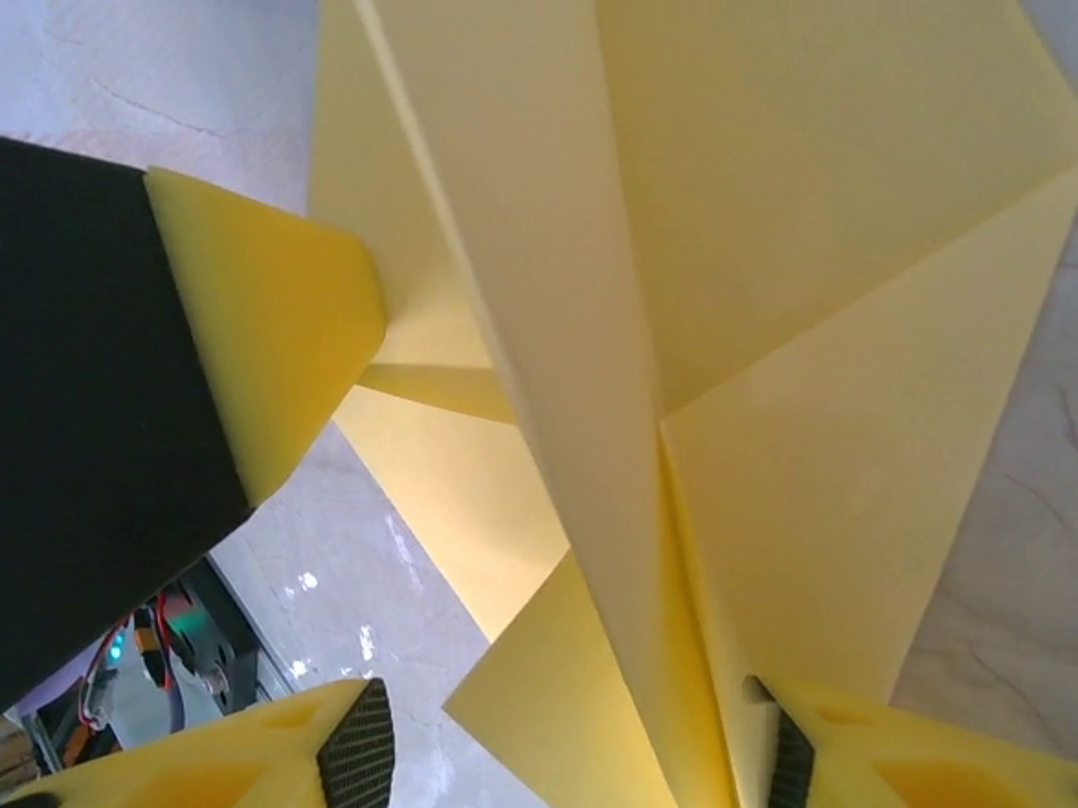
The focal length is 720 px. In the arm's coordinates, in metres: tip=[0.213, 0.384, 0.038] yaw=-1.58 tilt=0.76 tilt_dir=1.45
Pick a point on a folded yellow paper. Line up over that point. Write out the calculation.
Folded yellow paper: pixel (799, 276)
Where the gripper would land: (625, 667)
Error right in the picture ≈ 0.014 m
Error up in the picture ≈ 0.054 m
Picture right, in the arm's axes = (cos(yaw), sin(yaw)) = (cos(-1.58), sin(-1.58)) = (-0.009, -1.000)
Picture up, in the arm's axes = (-sin(yaw), cos(yaw)) = (1.000, -0.009)
Move = error right × picture right + error up × picture up = 0.014 × (-0.009, -1.000) + 0.054 × (1.000, -0.009) = (0.054, -0.014) m
Target = tip + move = (0.213, 0.384) + (0.054, -0.014) = (0.267, 0.370) m
Distance to move = √(0.054² + (-0.014)²) = 0.056 m
Lined up before the move (within 0.02 m)? 0.056 ≥ 0.02, so no
